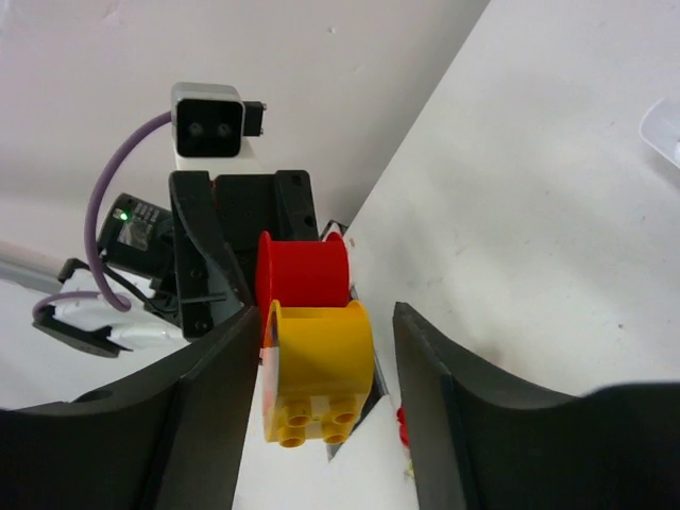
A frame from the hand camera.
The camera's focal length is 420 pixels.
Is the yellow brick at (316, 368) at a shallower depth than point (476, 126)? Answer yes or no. Yes
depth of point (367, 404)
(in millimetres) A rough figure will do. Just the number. 478
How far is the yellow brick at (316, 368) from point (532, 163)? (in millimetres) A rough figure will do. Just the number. 329
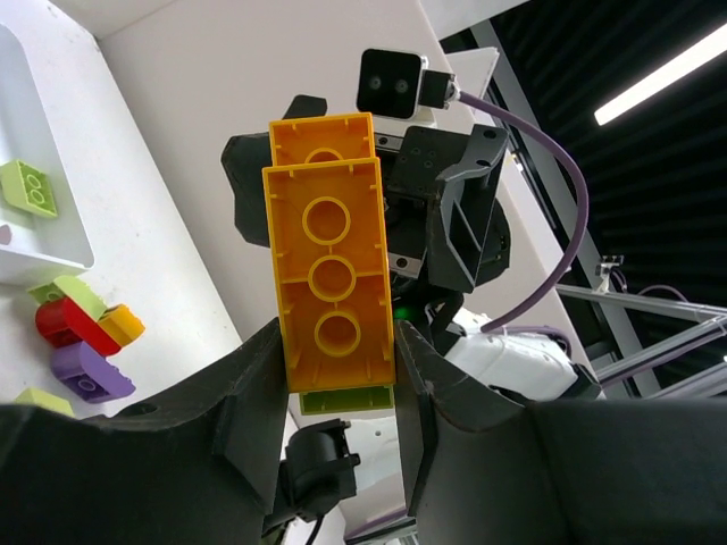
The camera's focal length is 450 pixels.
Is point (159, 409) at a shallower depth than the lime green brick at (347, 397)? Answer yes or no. Yes
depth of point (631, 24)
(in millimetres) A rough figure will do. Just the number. 2363
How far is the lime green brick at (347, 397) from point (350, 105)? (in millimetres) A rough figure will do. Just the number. 732
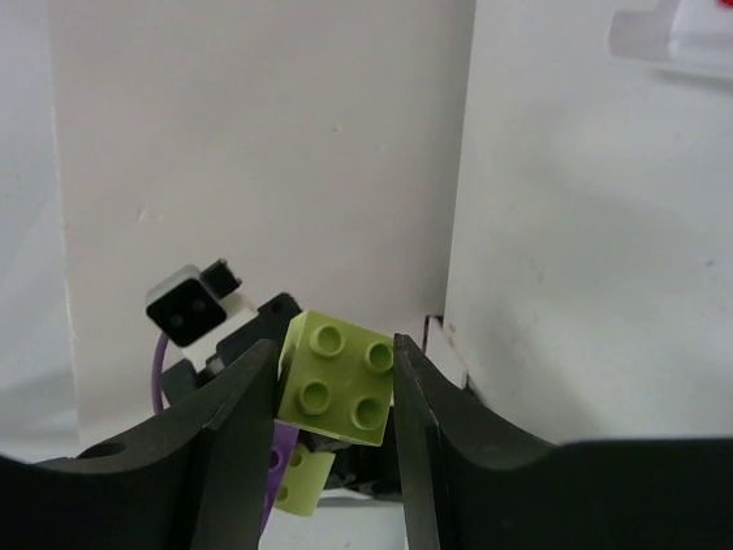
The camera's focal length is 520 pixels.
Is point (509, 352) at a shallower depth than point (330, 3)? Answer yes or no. Yes
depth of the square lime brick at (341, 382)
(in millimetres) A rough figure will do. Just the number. 144
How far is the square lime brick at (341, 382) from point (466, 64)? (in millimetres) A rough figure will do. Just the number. 680
